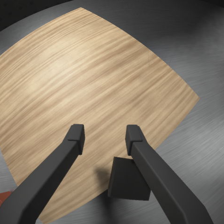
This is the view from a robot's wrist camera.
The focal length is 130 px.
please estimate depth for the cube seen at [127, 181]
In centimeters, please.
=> Close to 8.9 cm.
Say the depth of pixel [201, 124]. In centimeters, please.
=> It's roughly 14.0 cm from the lens.
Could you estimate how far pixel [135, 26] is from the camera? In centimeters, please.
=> About 19.4 cm from the camera.
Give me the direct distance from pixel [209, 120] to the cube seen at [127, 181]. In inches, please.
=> About 5.4 in apart.
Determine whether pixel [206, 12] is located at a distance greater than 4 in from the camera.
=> yes
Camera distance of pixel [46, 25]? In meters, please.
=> The depth is 0.197 m.
